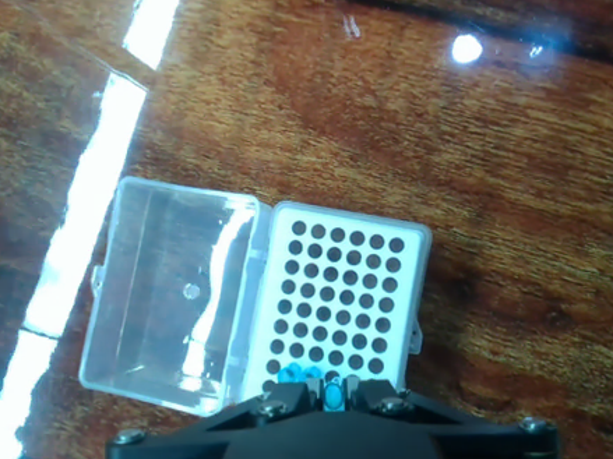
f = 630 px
Distance between the point at (341, 212) and the point at (363, 123) please
Answer in meters. Digits only.
=> 0.082
Assess if the point at (271, 244) is at a larger distance from the camera than the point at (10, 307).
=> nope
Determine whether the point at (341, 212) is positioned farther from the camera than the point at (363, 123).
=> nope
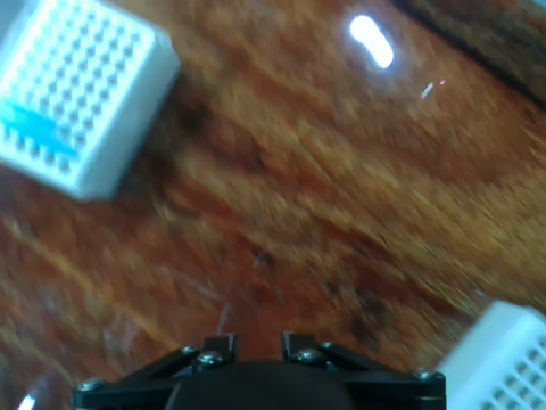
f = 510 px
Distance between the point at (423, 298) and the point at (31, 81) please
Answer in meters. Digits only.
=> 0.303
Assess if the point at (236, 227) is at a larger distance from the camera than the point at (31, 81).
=> yep
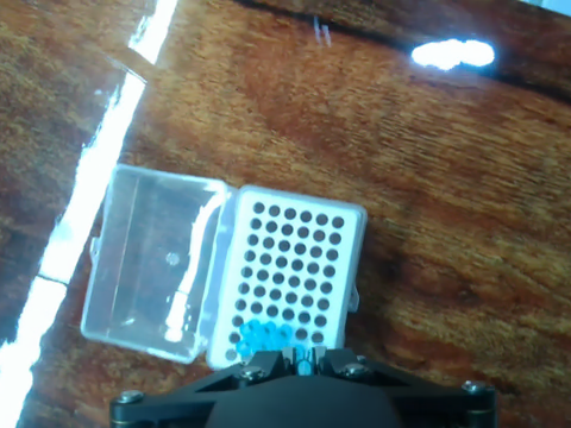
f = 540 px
Distance between the point at (456, 190) and the point at (338, 309) please
Answer in meters. Digits only.
=> 0.130
Assess if the point at (338, 309) is at a larger distance from the camera than the point at (36, 401).
=> nope
